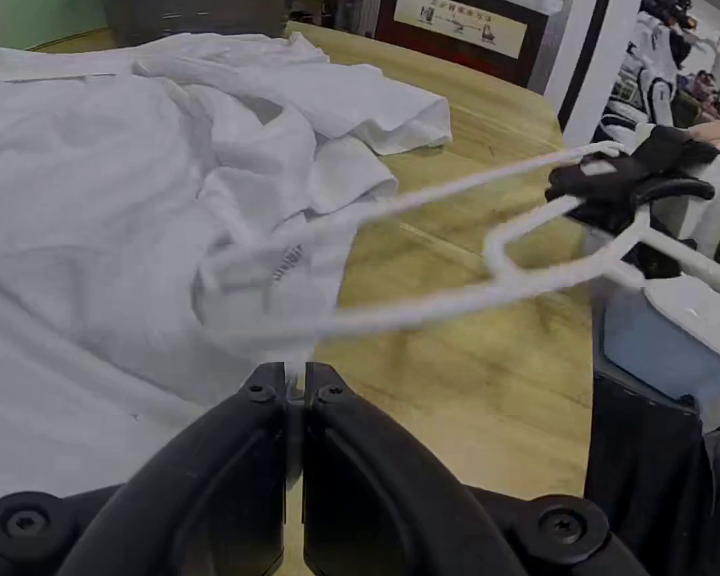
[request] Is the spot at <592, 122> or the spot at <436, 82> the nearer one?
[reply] spot at <436, 82>
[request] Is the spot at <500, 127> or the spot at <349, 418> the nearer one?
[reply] spot at <349, 418>
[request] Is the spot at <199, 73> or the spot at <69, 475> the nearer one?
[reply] spot at <69, 475>
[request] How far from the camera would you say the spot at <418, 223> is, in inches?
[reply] 9.9
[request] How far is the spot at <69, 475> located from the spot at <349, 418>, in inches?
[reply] 4.0
